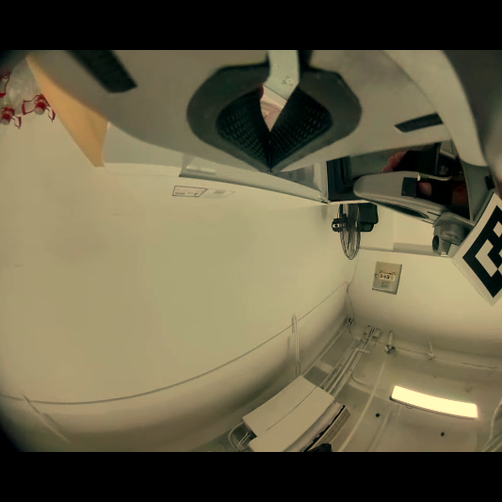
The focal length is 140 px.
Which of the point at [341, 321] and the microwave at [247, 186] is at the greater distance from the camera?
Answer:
point at [341, 321]
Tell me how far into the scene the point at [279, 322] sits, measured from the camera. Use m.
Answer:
1.29
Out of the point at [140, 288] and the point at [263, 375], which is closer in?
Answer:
point at [140, 288]
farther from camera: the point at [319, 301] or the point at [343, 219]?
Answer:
point at [319, 301]
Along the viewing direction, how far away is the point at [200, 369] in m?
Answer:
0.87
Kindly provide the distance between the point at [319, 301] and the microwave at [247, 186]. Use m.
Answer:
1.91
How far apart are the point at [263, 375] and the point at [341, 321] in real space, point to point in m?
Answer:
2.01
